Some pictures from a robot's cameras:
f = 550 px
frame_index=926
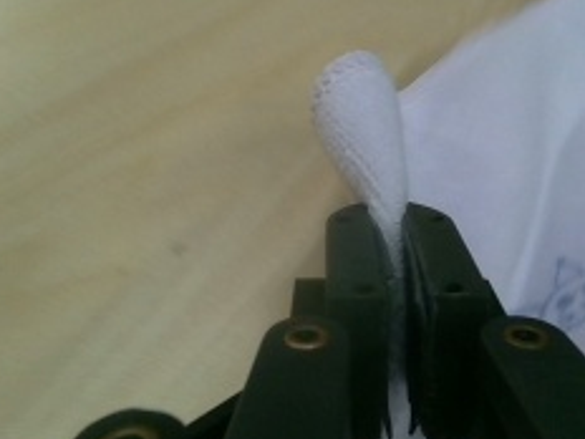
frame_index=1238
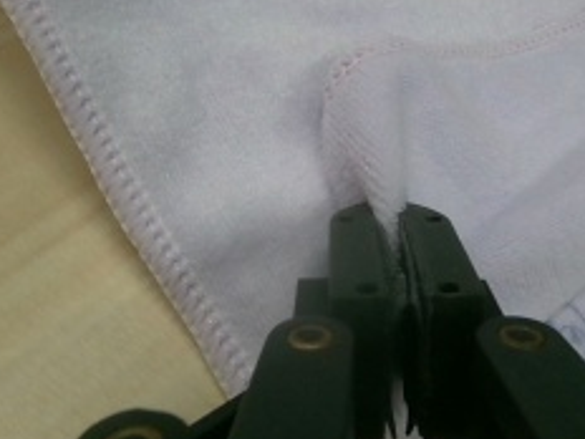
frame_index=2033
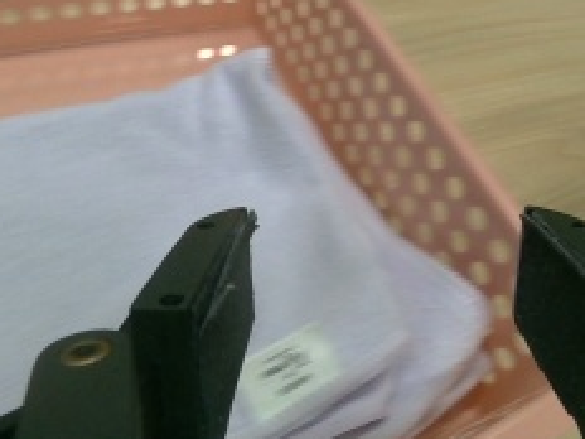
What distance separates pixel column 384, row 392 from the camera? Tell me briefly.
Pixel column 384, row 392 sits about 178 millimeters away.

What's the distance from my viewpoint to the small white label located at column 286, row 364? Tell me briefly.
171 millimeters, roughly.

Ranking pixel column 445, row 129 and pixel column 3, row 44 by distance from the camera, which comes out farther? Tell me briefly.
That would be pixel column 3, row 44.

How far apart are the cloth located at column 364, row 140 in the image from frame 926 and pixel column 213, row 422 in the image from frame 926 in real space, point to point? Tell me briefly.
I'd say 69 millimeters.

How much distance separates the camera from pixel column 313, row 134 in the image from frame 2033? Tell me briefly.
Somewhere near 245 millimeters.

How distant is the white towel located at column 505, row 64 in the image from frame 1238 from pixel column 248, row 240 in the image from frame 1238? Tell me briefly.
I'd say 109 millimeters.

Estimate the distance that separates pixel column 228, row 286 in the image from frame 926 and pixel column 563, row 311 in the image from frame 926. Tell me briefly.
approx 90 millimeters

